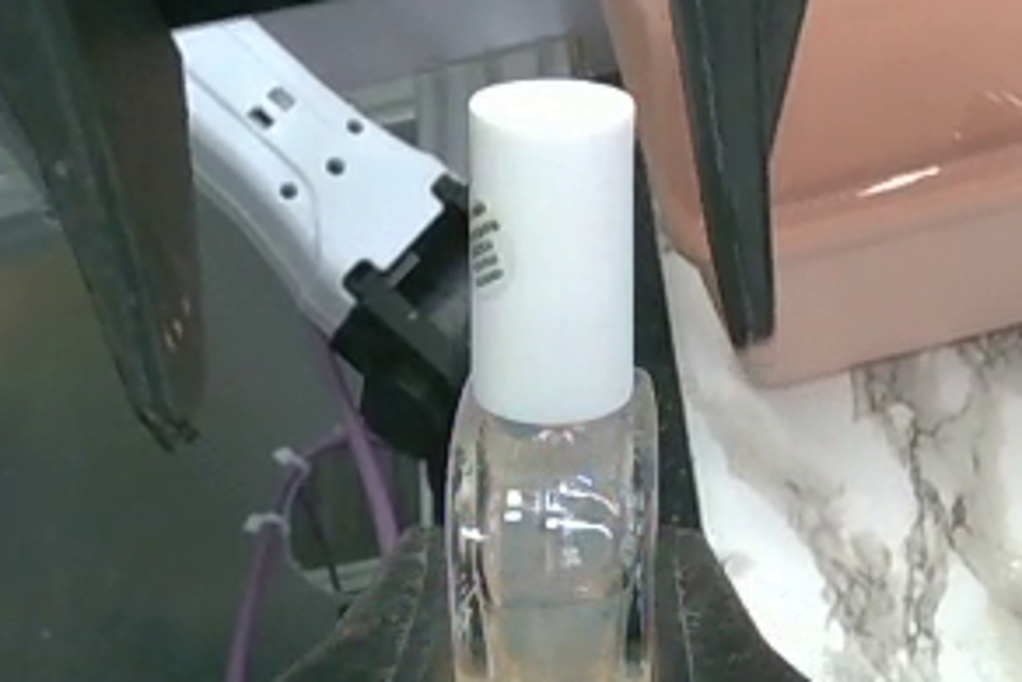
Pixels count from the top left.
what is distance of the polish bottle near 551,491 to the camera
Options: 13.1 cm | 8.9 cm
13.1 cm
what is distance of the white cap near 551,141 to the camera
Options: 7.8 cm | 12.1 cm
12.1 cm
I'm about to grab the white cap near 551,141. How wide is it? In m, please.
0.015 m
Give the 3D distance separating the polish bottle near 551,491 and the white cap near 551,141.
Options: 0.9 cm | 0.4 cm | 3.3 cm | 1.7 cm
3.3 cm
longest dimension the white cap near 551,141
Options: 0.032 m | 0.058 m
0.032 m
